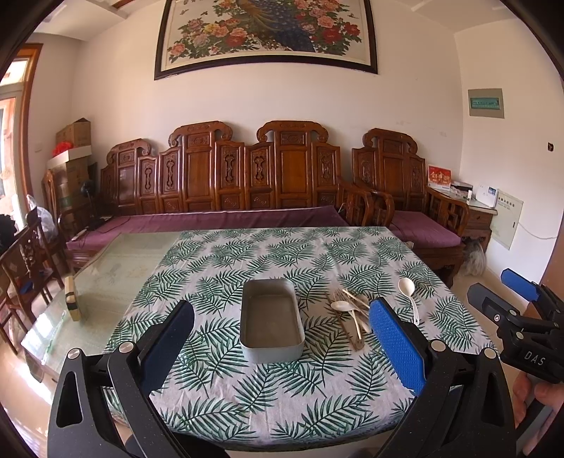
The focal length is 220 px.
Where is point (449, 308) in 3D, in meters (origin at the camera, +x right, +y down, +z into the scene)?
(0.483, 0.198, 0.462)

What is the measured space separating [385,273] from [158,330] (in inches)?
26.91

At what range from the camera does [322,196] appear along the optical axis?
156.6 cm

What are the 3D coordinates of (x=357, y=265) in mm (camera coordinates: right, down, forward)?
(252, 86, 686)

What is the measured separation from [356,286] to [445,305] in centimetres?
29.1

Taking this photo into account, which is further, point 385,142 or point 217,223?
point 385,142

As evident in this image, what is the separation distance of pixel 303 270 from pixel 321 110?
52.28 inches

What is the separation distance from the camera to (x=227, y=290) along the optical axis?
1.888 ft

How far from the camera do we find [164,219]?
1398 mm

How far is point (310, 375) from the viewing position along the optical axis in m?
0.348

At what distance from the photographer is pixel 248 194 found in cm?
154.3

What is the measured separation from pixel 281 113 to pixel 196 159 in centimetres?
72.3

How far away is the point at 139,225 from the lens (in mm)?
1310

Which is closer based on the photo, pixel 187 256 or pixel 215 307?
pixel 215 307

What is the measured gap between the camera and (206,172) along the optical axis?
1501mm

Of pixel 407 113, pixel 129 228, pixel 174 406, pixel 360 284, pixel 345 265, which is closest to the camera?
pixel 174 406

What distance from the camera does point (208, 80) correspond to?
1.269 meters

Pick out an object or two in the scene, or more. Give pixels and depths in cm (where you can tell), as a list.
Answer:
- glass-topped table (116, 268)
- lone white spoon (409, 294): 52.8 cm
- carved wooden bench (226, 197): 154.5 cm
- small block (72, 298)
- leaf-print tablecloth (247, 261): 71.4 cm
- grey metal tray (270, 321): 47.7 cm
